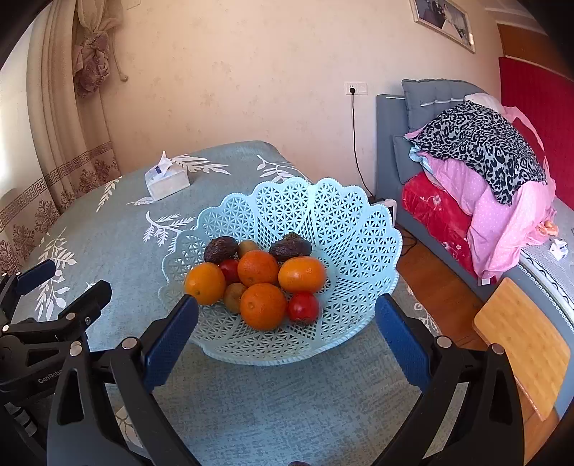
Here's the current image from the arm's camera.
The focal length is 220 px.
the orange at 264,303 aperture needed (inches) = 1.5
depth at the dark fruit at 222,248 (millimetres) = 213
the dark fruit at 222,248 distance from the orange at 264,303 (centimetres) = 7.8
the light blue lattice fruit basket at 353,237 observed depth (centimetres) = 21.6
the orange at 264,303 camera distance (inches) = 6.5
